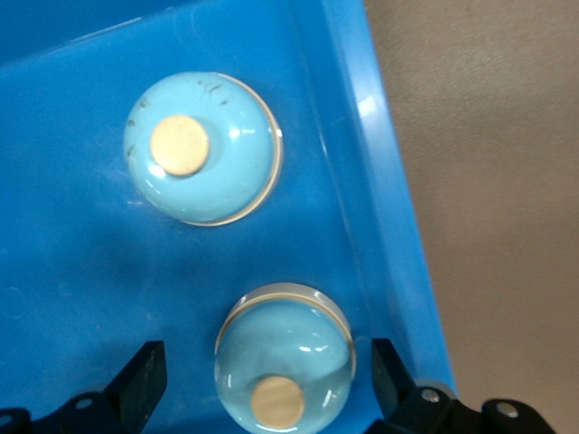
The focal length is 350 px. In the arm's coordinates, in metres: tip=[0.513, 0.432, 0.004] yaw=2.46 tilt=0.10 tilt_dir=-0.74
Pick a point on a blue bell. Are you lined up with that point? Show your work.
Blue bell: pixel (285, 357)
Where the gripper would land: (268, 345)
Gap right in the image ≈ 0.011 m
Gap up in the image ≈ 0.010 m, after correcting for the viewing angle (in raw pixels, the point is below the landing spot)
Image right, in the arm's axes = (cos(yaw), sin(yaw)) = (cos(2.46), sin(2.46)) = (-0.777, 0.630)
Image up, in the arm's axes = (-sin(yaw), cos(yaw)) = (-0.630, -0.777)
Move = gap right × image right + gap up × image up = 0.011 × (-0.777, 0.630) + 0.010 × (-0.630, -0.777) = (-0.015, -0.001) m
New position = tip + move = (0.513, 0.432) + (-0.015, -0.001) = (0.498, 0.431) m
Distance to move = √((-0.015)² + (-0.001)²) = 0.015 m
Lined up (within 0.02 m)? 0.015 < 0.02, so yes
